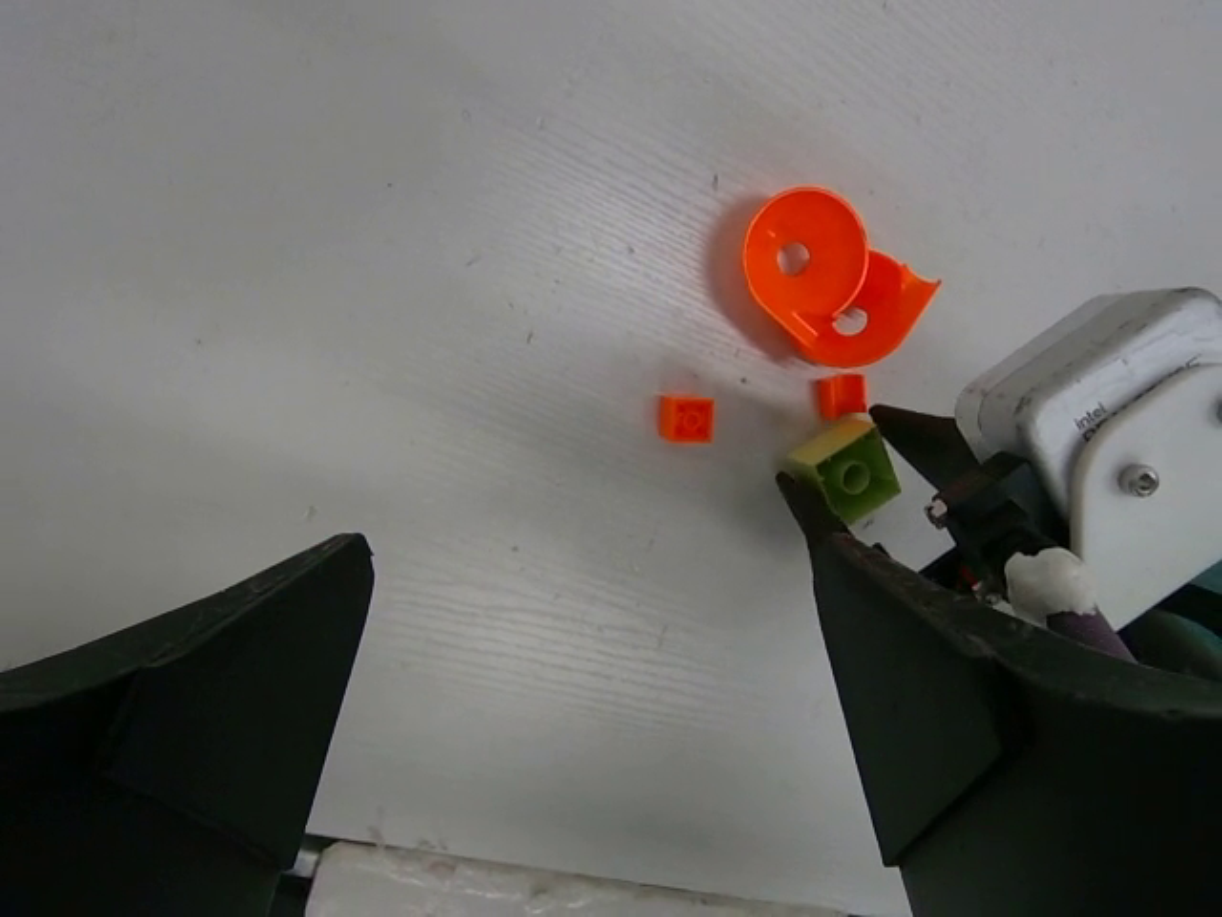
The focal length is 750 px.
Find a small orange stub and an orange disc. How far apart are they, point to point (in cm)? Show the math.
Small orange stub: pixel (684, 419), depth ≈ 27.0 cm
Orange disc: pixel (804, 249), depth ≈ 27.9 cm
Offset across the image ≈ 7.9 cm
Depth offset = 27.9 - 27.0 = 0.9 cm
Straight-line distance = sqrt(offset across the image^2 + depth offset^2) = sqrt(7.9^2 + 0.9^2) = 8.0 cm
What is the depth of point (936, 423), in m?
0.248
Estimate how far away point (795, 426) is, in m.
0.299
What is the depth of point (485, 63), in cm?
23.7
